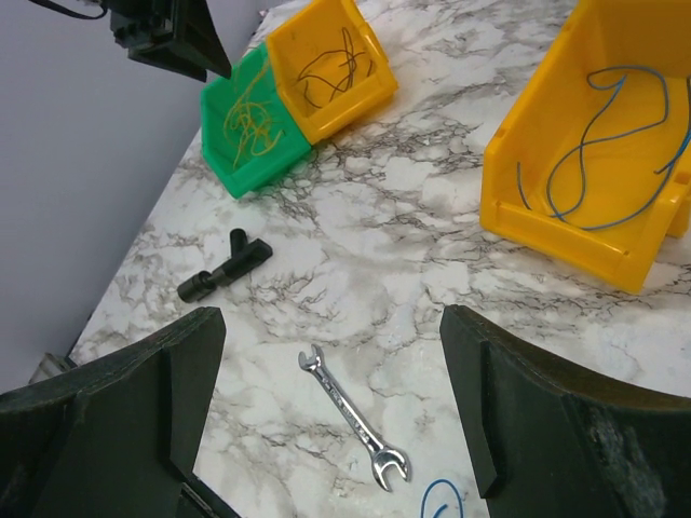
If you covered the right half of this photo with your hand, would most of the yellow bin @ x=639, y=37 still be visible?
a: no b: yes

a

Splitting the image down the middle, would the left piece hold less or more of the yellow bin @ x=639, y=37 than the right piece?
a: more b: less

b

